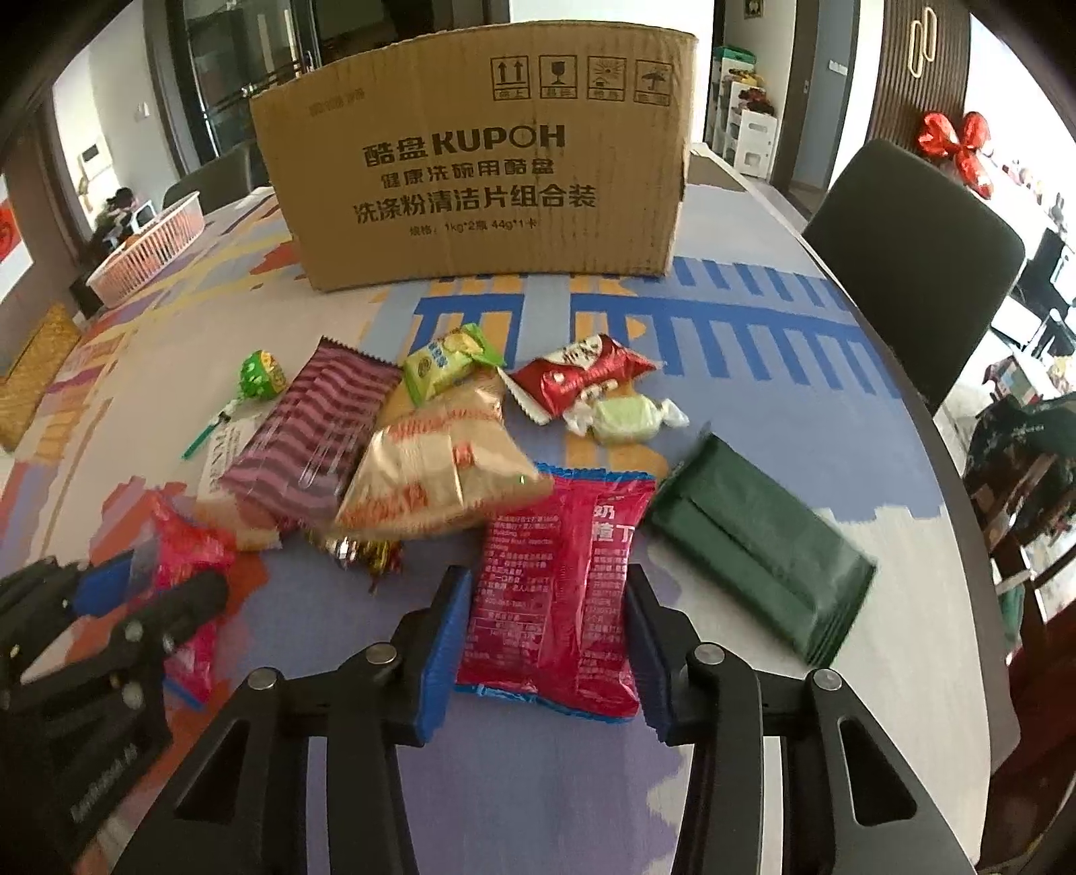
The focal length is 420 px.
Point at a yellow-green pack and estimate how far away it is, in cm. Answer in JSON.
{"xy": [446, 359], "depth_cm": 17.2}
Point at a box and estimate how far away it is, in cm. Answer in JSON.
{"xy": [528, 147], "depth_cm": 15.7}
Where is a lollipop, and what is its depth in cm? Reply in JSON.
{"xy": [263, 381], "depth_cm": 17.1}
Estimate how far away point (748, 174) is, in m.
2.478
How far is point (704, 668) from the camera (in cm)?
6.8
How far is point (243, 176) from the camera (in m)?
0.527
